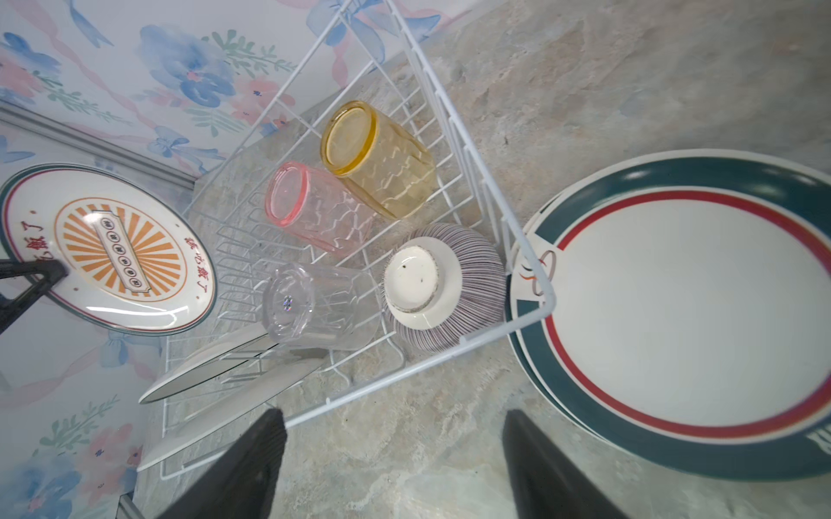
Input: Assuming grippers parked at each side edge of the image and the closer one picks things up, will the left gripper pick up the green-rimmed plate located at [679, 350]?
Output: No
Input: If I poke the green-rimmed plate located at [679, 350] on its left side, will it slide toward the centre of the photo?
Output: No
Input: A stop to keep the pink tumbler from being shoved away by the gripper should go on which side of the pink tumbler, left or right, in the camera's view?
Output: Left
